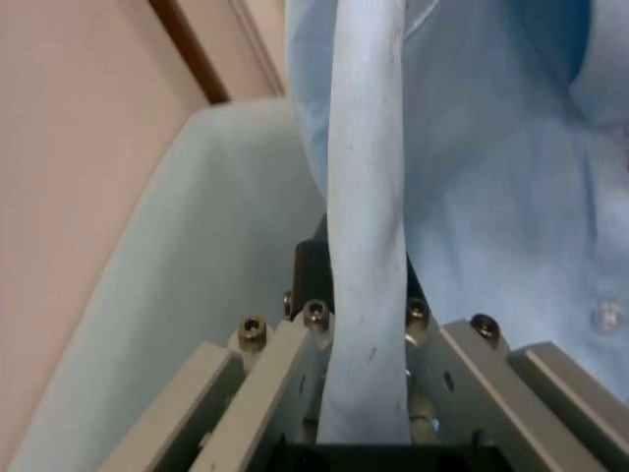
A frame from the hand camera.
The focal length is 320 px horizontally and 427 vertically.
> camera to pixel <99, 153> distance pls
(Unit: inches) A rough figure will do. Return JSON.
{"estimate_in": 20}
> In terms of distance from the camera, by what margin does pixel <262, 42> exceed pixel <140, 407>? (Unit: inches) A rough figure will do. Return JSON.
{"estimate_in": 24}
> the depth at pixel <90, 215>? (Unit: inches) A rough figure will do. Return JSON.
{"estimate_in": 19}
